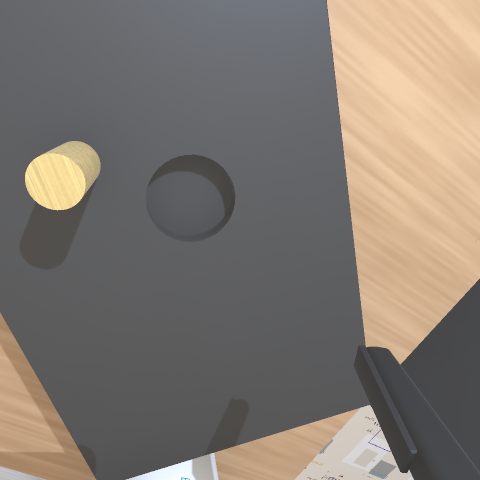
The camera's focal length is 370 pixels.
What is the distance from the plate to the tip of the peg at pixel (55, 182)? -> about 28 mm
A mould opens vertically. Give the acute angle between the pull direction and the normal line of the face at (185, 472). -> about 90 degrees
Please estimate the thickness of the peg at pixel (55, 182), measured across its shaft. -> about 15 mm
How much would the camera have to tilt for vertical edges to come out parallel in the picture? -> about 65 degrees
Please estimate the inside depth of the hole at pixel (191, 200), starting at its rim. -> about 7 mm
